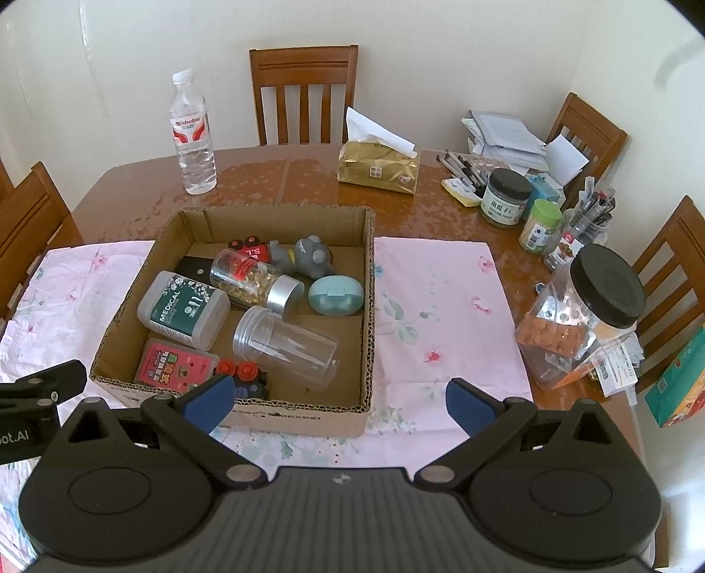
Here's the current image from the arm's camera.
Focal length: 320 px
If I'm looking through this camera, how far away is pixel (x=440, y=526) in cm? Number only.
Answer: 4.2
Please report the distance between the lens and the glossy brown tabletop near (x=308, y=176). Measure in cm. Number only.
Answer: 54.7
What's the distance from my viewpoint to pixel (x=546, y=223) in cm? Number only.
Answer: 39.8
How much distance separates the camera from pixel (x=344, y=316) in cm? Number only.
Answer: 34.5
